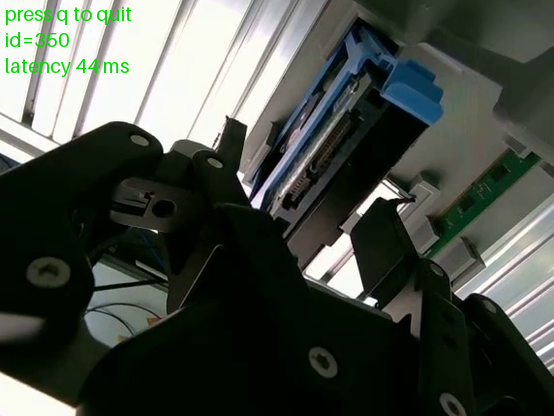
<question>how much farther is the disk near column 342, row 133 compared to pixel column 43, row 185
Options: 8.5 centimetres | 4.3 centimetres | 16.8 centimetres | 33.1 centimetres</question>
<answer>4.3 centimetres</answer>
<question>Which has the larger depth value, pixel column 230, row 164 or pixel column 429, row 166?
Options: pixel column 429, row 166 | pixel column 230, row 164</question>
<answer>pixel column 429, row 166</answer>
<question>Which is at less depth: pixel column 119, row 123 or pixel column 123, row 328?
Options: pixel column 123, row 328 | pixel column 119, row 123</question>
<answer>pixel column 119, row 123</answer>
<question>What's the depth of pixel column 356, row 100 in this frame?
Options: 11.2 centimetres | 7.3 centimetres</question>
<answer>11.2 centimetres</answer>
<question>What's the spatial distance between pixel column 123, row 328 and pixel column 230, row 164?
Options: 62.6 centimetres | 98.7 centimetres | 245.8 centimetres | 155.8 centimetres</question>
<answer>155.8 centimetres</answer>
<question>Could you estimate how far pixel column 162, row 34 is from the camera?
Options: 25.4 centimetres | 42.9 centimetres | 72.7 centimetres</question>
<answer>25.4 centimetres</answer>
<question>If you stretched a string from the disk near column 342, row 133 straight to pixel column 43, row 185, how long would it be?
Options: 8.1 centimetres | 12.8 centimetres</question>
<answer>8.1 centimetres</answer>
